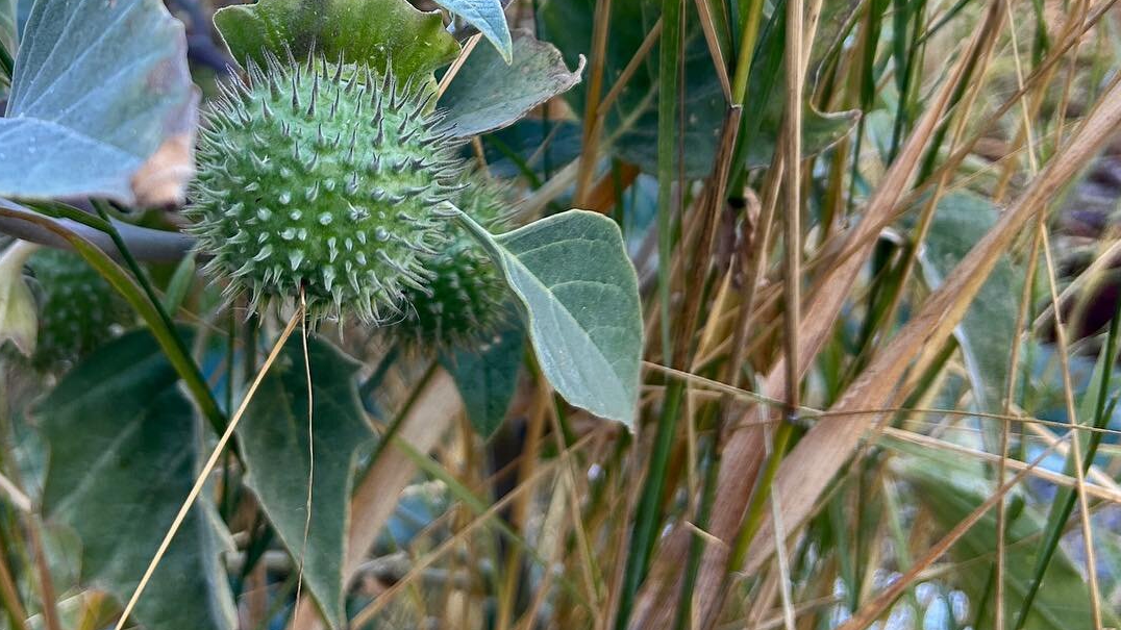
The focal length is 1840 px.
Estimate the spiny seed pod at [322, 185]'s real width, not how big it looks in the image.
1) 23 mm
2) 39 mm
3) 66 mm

2

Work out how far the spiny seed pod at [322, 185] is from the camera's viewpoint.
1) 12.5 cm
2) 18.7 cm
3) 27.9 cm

3

